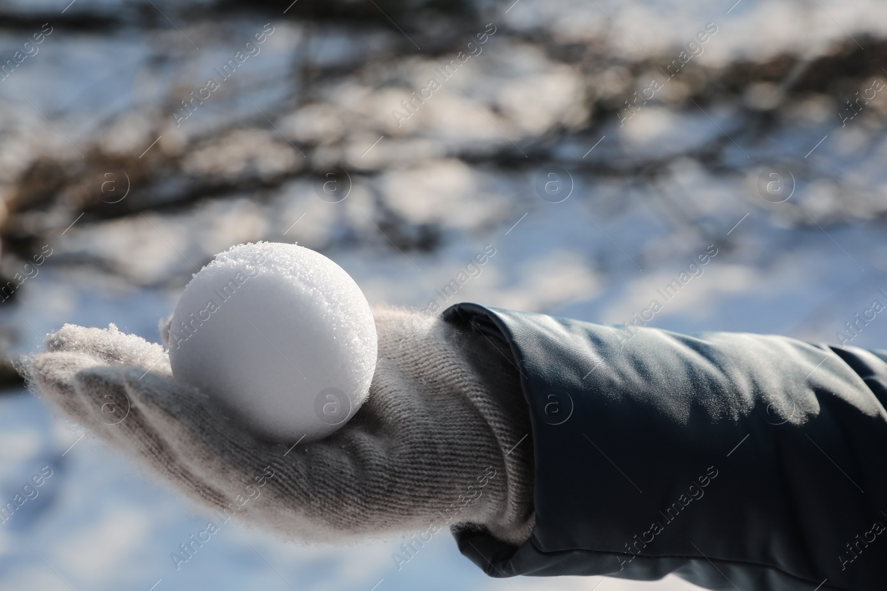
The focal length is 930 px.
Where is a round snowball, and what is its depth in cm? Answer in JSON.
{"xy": [276, 339], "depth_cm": 35.2}
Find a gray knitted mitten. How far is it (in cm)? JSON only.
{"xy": [338, 475], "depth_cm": 34.8}
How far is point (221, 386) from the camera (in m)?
0.35
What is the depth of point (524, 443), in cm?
37.1
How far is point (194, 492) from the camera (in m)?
0.34
